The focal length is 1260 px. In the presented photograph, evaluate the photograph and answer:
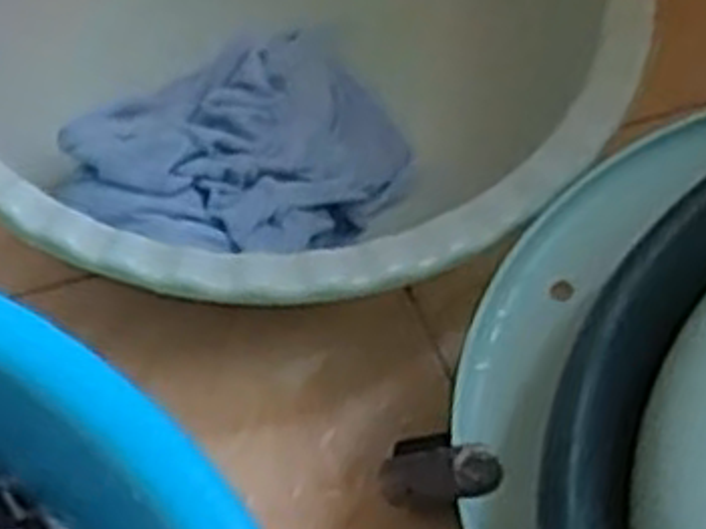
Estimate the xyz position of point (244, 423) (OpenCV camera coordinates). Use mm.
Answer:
(-57, 81, 647)

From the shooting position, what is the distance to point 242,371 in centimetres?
66.3

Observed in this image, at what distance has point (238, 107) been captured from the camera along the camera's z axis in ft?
2.069

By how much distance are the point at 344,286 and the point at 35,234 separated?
0.447ft

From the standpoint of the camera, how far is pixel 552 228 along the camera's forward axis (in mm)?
542

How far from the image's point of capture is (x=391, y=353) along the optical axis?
2.171 feet

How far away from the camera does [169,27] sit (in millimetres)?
757

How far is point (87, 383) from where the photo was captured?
0.458 meters

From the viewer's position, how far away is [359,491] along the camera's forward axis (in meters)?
0.624

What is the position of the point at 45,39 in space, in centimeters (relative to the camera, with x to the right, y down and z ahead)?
(-18.4, -13.5, 73.1)

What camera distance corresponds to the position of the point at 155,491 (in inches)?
17.57

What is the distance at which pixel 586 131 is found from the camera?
59.2 cm

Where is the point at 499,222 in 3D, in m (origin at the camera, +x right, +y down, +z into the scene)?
(0.060, -0.019, 0.560)
